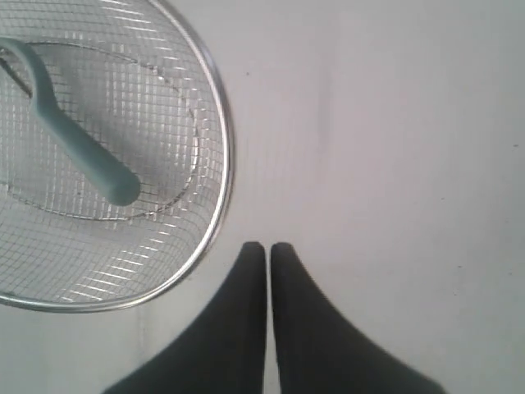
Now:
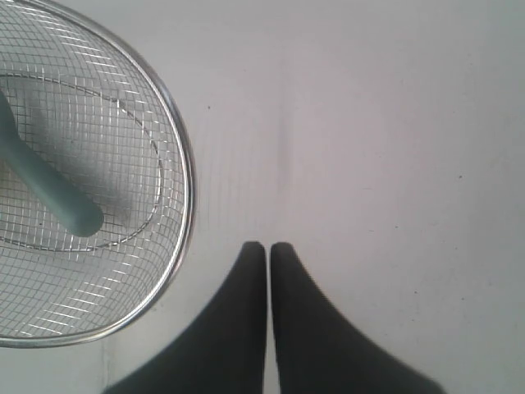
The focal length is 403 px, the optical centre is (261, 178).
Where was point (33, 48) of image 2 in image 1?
[70, 15]
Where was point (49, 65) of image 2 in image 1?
[88, 31]
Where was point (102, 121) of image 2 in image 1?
[140, 89]
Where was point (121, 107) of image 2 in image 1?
[159, 75]
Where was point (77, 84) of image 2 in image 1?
[115, 51]
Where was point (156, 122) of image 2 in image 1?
[194, 90]
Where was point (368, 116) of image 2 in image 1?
[418, 81]
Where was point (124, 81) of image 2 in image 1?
[163, 47]
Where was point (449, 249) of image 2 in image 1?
[501, 222]
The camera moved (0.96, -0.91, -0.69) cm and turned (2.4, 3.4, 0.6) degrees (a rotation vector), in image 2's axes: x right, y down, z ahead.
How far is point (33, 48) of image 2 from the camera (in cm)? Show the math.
In image 1: (70, 15)
Lens distortion: small
Corrected for the turn = (70, 15) rotated by (-2.4, -3.4, -0.6) degrees = (42, 32)
Disparity in y = 32 - 48 = -16 px
Pixels from centre = 32 - 178 = -146 px
Depth = (focal length * move down - pixels from centre * move ahead) / disparity = (403 * (-0.91) - (-146) * (-0.69)) / (-16) = (-366.73 - 100.74) / (-16) = -467.47 / (-16) = 29.2 cm
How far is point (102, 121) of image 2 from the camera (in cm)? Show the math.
In image 1: (140, 89)
Lens distortion: small
Corrected for the turn = (140, 89) rotated by (-2.4, -3.4, -0.6) degrees = (114, 106)
Disparity in y = 106 - 121 = -15 px
Pixels from centre = 106 - 178 = -72 px
Depth = (focal length * move down - pixels from centre * move ahead) / disparity = (403 * (-0.91) - (-72) * (-0.69)) / (-15) = (-366.73 - 49.68) / (-15) = -416.41 / (-15) = 27.8 cm
